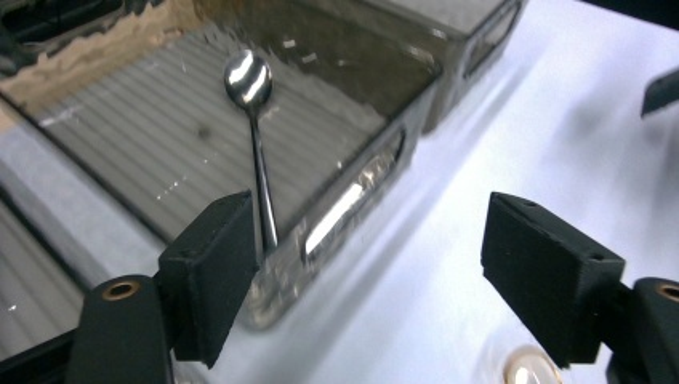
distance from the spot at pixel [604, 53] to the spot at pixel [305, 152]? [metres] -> 0.301 metres
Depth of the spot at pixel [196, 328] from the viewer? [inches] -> 2.7 inches
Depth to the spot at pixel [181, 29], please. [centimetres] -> 31.3 centimetres
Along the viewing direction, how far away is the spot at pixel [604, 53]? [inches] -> 12.7 inches
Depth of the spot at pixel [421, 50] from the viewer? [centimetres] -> 20.0 centimetres
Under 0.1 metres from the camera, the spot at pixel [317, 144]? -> no
